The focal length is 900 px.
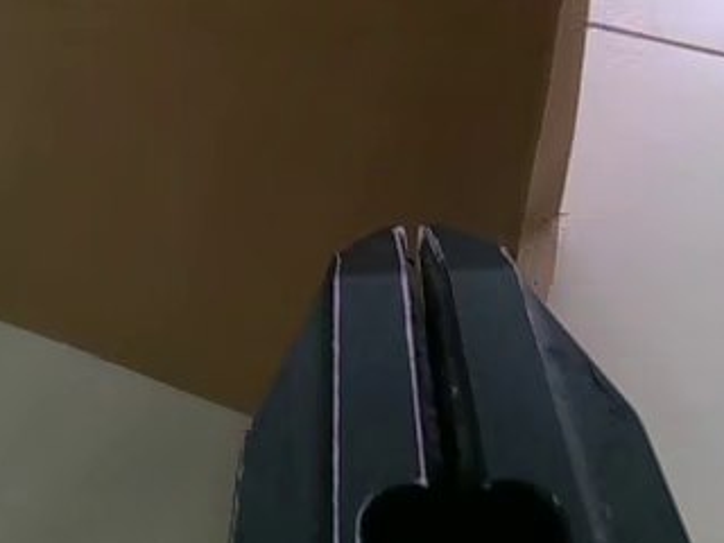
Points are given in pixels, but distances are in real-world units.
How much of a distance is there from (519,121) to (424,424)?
0.086 meters

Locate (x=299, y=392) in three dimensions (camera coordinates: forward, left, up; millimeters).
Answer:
(71, 5, -9)

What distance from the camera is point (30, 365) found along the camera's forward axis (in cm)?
25.1

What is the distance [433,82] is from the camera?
141 mm

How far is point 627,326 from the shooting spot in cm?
25.6

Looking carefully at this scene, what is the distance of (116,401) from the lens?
0.800 ft

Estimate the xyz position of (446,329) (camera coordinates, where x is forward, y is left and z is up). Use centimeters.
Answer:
(7.4, -0.7, -0.5)

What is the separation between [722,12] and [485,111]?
255mm

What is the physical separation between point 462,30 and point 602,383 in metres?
0.080

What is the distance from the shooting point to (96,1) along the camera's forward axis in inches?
6.86

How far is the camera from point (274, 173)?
0.166m

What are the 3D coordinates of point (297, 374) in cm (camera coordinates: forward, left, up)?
(7.4, 0.5, -0.8)

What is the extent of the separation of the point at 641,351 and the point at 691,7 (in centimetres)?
17.2

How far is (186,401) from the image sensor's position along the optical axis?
9.59 inches

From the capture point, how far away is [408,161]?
5.97 inches

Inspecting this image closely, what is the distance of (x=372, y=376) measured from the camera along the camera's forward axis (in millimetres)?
70
